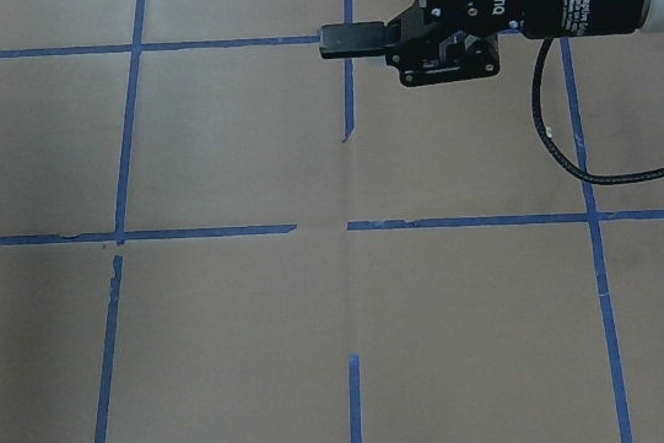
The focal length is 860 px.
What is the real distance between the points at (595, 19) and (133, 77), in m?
0.66
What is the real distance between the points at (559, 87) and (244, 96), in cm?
34.7
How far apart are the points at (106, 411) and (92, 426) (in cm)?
1.8
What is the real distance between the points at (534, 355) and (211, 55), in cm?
49.0
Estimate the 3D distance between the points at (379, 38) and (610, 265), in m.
0.45
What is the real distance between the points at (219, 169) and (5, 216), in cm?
23.1
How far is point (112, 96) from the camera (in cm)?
96.2
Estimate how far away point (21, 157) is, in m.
0.94
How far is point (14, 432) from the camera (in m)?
0.81
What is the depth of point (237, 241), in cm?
88.0
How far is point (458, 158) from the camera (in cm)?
90.9
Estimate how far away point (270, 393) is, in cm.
81.6
